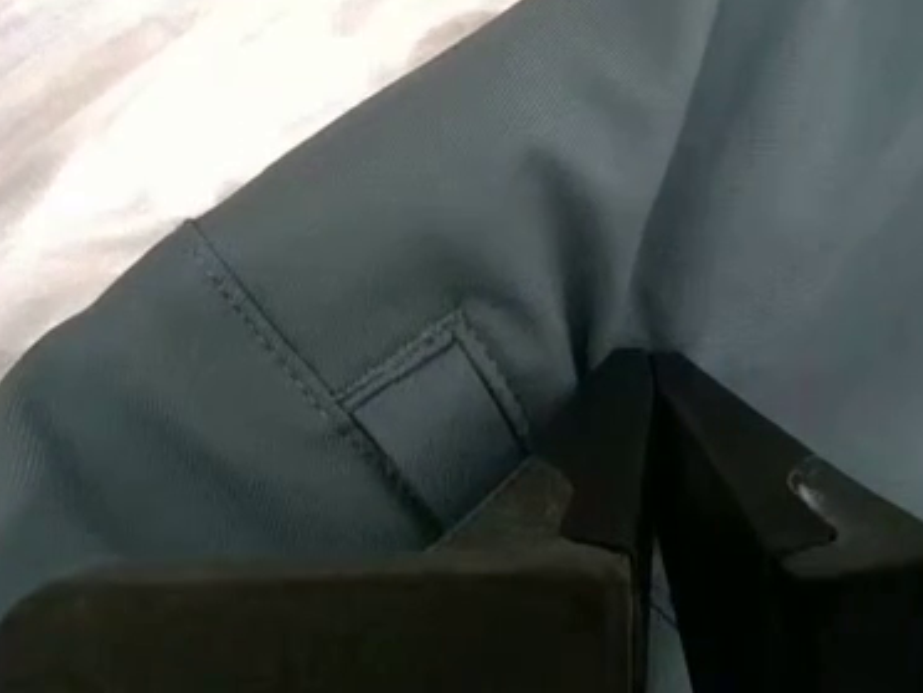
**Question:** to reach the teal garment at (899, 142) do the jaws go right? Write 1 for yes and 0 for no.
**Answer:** 1

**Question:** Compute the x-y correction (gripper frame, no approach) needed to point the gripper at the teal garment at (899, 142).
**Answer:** right by 41 mm; up by 30 mm

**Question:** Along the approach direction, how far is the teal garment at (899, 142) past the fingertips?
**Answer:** about 25 mm

